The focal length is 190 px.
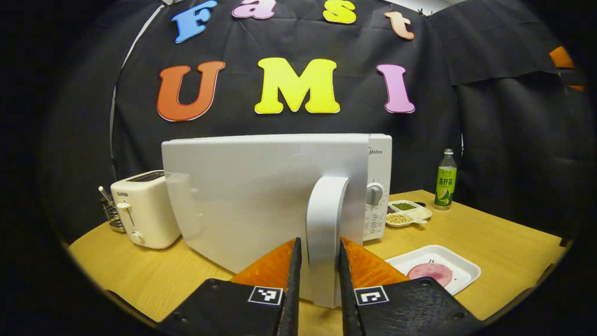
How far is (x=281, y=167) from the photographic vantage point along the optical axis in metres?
0.145

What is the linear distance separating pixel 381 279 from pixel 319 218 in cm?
5.6

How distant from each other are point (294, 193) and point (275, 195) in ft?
0.059

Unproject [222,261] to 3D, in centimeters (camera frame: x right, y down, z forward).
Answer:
(-11.6, 15.5, 23.0)

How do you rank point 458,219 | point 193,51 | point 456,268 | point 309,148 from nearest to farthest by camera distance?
point 309,148
point 456,268
point 458,219
point 193,51

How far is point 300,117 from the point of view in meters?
0.676

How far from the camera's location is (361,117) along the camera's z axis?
0.691 m

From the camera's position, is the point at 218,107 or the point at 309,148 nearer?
the point at 309,148

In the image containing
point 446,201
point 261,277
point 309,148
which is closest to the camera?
point 261,277

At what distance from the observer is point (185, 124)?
637 mm

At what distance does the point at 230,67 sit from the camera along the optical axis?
63.2cm

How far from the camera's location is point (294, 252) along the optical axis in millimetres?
118

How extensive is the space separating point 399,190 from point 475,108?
0.665 metres

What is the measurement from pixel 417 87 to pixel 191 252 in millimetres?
1083

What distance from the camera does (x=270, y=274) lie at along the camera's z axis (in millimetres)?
90

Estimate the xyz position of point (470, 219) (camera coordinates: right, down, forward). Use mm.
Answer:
(455, 173, 329)

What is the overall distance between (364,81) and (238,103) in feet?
1.727

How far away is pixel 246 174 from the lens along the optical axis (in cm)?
16.0

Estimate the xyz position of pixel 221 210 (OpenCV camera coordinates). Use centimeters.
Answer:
(-8.5, 5.2, 18.8)

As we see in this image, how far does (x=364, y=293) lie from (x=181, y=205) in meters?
0.274

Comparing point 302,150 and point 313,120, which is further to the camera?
point 313,120

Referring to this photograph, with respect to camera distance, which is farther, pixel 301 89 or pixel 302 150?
pixel 301 89

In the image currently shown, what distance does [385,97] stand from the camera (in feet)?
2.259
